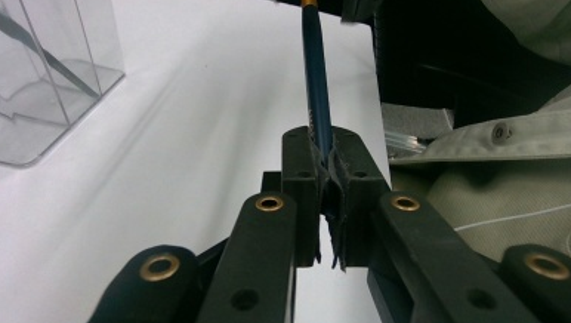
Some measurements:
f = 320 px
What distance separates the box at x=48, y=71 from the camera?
20.4 centimeters

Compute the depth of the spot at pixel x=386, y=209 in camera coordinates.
7.2 centimeters

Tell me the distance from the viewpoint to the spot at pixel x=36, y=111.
20.5 centimeters

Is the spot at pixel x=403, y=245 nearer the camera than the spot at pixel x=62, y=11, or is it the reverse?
the spot at pixel x=403, y=245

